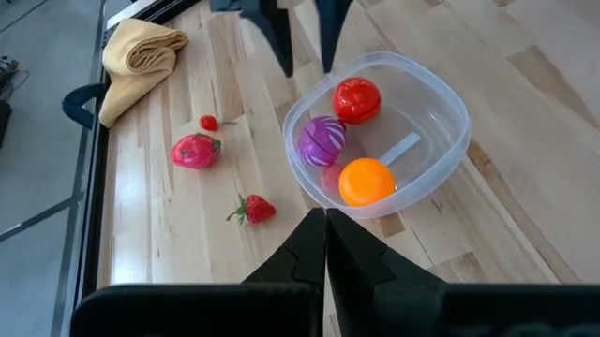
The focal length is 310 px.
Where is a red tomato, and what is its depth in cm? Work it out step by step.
Position in the image: (357, 97)
Edge pixels: (334, 101), (381, 101)
Apparent size = 381 − 334 = 47 px
Physical size ≈ 5.0 cm
Depth = focal length × physical size ÷ apparent size = 310 × 5.0 ÷ 47 = 33.0 cm
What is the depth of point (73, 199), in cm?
200.7
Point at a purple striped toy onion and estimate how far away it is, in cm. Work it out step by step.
Position in the image: (322, 140)
Edge pixels: (321, 116), (321, 166)
Apparent size = 166 − 116 = 50 px
Physical size ≈ 5.4 cm
Depth = focal length × physical size ÷ apparent size = 310 × 5.4 ÷ 50 = 33.5 cm
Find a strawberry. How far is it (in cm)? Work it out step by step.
Position in the image: (257, 210)
Edge pixels: (251, 195), (251, 223)
Apparent size = 223 − 195 = 28 px
Physical size ≈ 3.2 cm
Depth = focal length × physical size ÷ apparent size = 310 × 3.2 ÷ 28 = 35.4 cm
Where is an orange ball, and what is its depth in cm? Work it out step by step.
Position in the image: (367, 183)
Edge pixels: (339, 192), (389, 170)
Apparent size = √((389 − 339)² + (192 − 170)²) = 55 px
Physical size ≈ 5.0 cm
Depth = focal length × physical size ÷ apparent size = 310 × 5.0 ÷ 55 = 28.2 cm
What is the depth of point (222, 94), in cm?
48.0
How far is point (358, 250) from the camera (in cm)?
7.3
